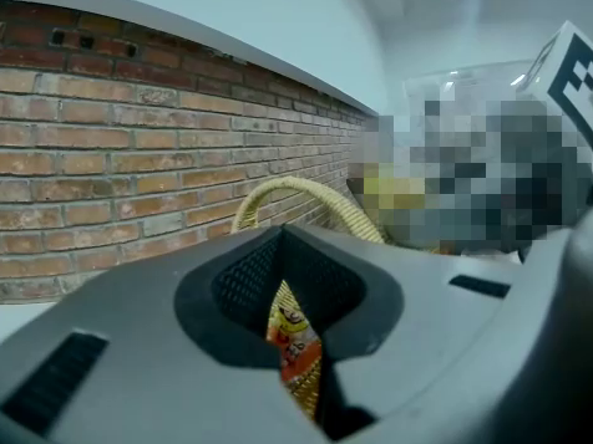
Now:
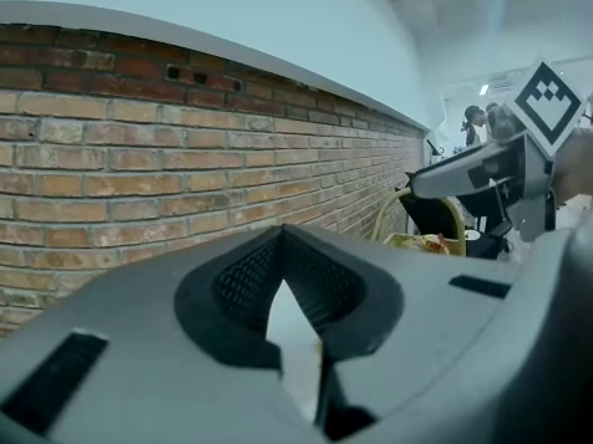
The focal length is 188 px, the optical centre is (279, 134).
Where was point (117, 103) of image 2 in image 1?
[0, 73]
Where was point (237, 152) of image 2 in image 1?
[123, 129]
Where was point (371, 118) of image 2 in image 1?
[321, 103]
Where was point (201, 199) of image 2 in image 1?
[76, 184]
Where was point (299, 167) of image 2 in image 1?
[214, 152]
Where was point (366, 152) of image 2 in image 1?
[312, 139]
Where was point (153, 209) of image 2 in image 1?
[26, 191]
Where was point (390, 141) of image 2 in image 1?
[344, 129]
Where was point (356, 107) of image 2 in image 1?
[301, 89]
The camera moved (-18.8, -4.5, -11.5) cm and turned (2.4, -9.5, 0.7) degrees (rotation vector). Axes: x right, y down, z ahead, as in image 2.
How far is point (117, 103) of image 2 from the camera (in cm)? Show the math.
Same point in image 1: (0, 73)
Lens distortion: too large to triangulate
Estimated depth ≈ 36.4 cm
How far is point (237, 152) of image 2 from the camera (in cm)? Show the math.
Same point in image 1: (123, 129)
Lens distortion: too large to triangulate
Estimated depth ≈ 56.1 cm
